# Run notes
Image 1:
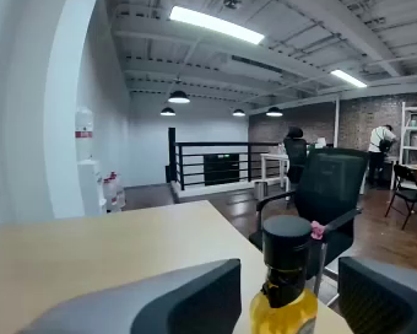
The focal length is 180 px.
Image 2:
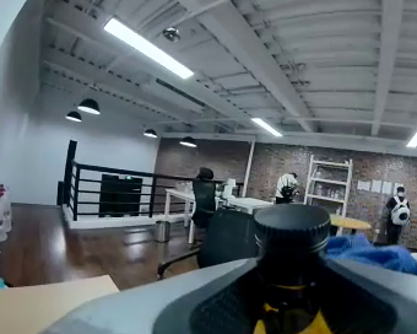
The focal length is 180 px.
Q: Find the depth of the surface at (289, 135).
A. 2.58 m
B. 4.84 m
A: B
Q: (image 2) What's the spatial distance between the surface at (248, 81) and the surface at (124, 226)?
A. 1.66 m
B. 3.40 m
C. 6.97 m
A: B
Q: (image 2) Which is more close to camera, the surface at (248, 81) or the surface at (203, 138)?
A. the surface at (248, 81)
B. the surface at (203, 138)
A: A
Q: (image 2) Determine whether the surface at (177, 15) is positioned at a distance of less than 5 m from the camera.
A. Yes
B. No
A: A
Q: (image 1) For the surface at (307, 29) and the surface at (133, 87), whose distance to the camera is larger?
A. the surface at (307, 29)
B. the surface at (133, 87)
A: B
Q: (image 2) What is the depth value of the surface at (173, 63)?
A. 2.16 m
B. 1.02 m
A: A
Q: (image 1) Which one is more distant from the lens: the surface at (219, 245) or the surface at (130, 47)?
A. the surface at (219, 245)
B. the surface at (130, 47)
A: B
